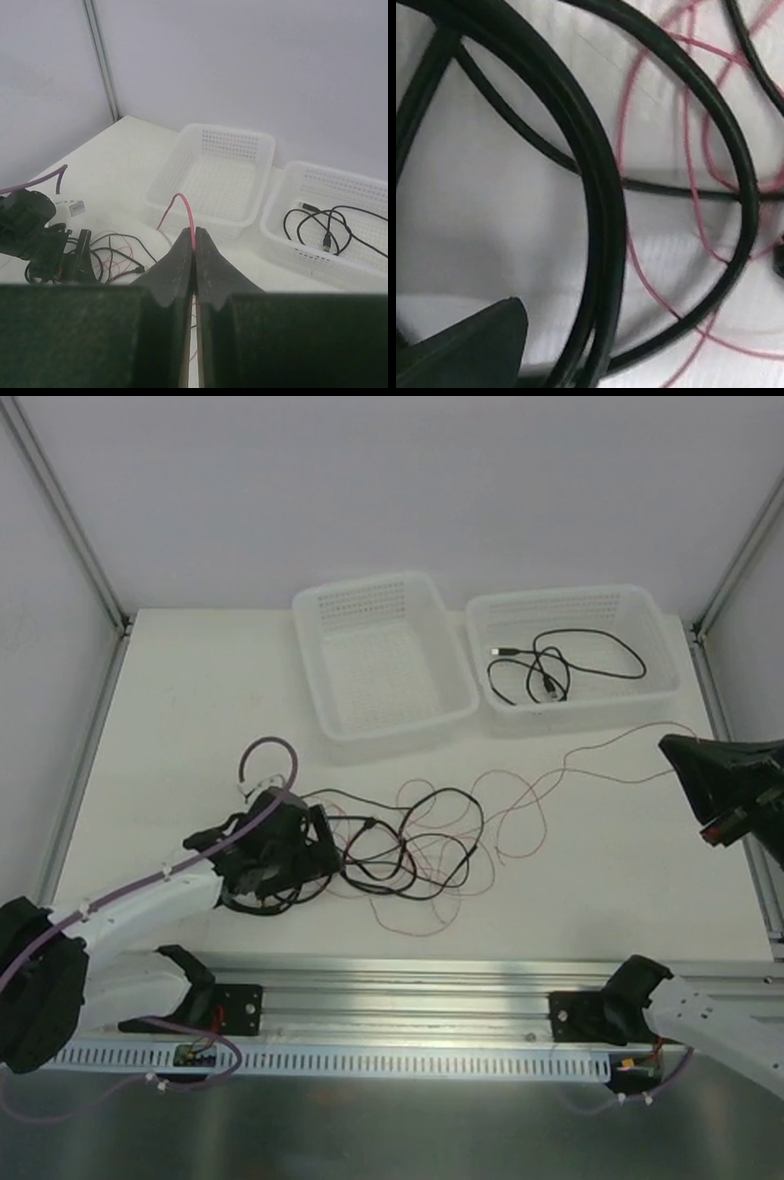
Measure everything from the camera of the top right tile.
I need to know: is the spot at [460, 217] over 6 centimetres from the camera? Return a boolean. True
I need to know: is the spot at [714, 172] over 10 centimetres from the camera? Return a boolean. True
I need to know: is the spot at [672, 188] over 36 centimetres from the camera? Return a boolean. False
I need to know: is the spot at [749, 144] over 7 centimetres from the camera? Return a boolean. True
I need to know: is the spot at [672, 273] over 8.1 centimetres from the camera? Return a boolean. True
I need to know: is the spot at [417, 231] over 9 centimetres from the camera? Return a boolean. True
